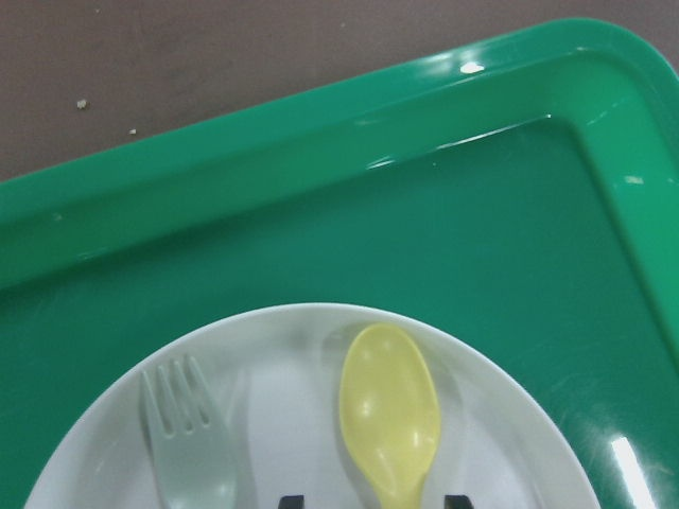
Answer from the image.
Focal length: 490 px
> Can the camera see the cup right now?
No
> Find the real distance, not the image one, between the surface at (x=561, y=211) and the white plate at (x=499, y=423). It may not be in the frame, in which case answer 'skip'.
Close to 8.3 centimeters.
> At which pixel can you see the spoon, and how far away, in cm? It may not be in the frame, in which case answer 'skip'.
(x=390, y=415), 16.1 centimeters
